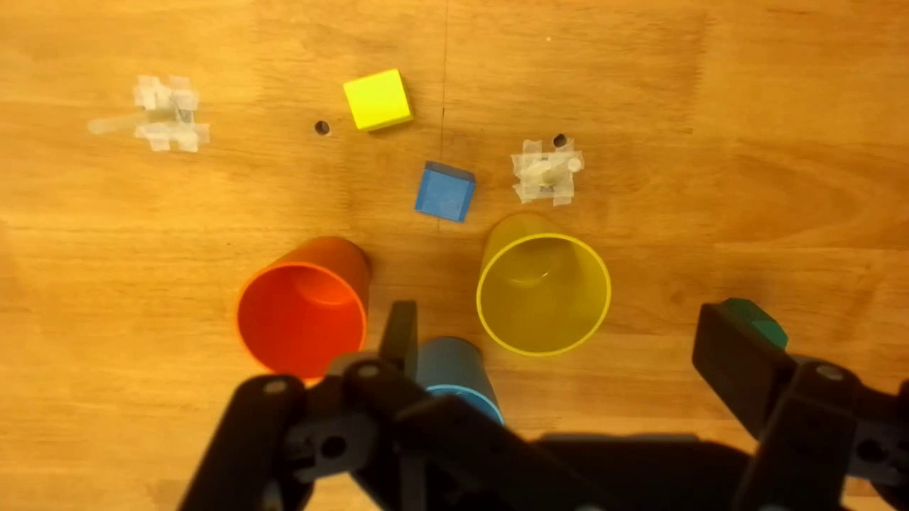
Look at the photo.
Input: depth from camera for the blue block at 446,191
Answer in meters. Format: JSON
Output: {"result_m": 0.337}
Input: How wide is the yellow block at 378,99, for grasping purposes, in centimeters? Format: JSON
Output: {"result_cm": 3.5}
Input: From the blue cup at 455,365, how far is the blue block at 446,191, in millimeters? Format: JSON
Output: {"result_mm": 118}
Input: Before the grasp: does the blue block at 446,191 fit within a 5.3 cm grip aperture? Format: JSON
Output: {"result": true}
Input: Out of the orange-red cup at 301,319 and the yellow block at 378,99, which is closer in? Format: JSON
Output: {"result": "yellow block"}
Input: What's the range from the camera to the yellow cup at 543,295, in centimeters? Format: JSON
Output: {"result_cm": 37.1}
